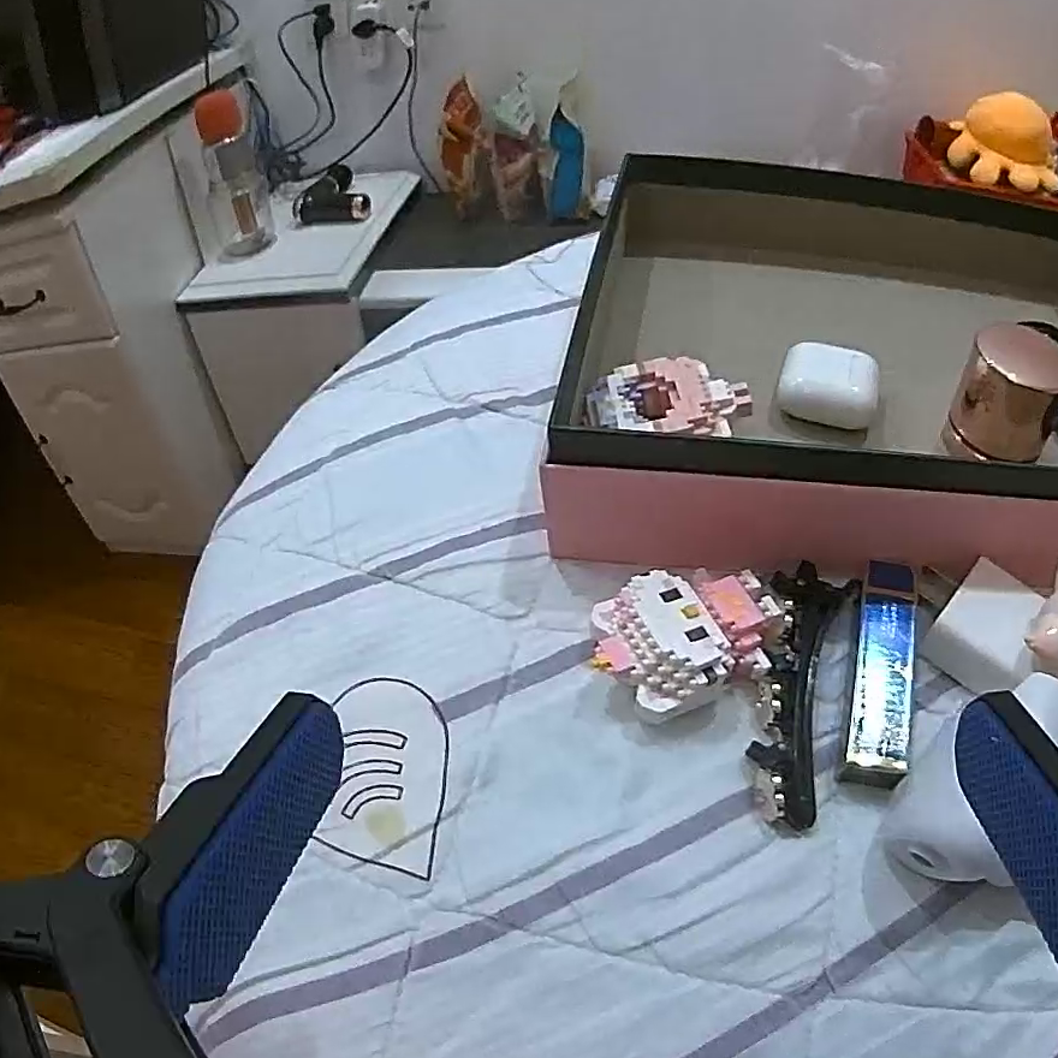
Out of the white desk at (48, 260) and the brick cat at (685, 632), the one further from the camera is the white desk.
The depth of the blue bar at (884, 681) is 21.9cm.
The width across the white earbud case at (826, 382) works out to 4.4cm.
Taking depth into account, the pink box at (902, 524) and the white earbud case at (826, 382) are 8.5cm apart.
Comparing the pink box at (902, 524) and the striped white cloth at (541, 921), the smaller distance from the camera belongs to the striped white cloth.
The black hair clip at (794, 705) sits 21.6cm from the camera.
